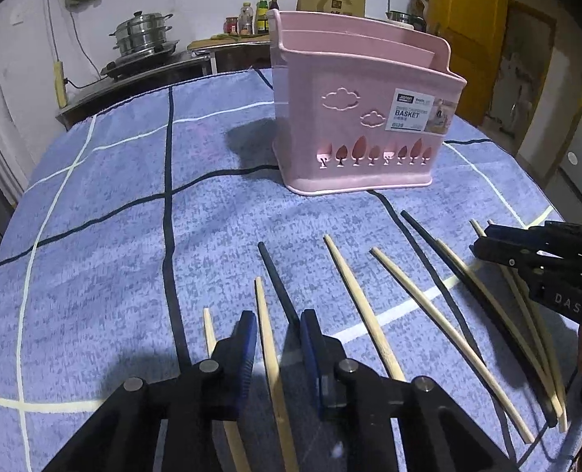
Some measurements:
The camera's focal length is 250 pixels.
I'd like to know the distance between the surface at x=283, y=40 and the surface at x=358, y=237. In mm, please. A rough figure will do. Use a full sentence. The segment joining the surface at x=283, y=40 and the surface at x=358, y=237 has a length of 148 mm.
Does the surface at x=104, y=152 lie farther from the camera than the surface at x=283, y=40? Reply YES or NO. YES
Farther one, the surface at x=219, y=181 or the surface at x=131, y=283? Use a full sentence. Between the surface at x=219, y=181 and the surface at x=131, y=283, the one lying at greater depth is the surface at x=219, y=181.
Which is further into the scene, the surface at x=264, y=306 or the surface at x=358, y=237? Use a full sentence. Looking at the surface at x=264, y=306 and the surface at x=358, y=237, the one further back is the surface at x=358, y=237.
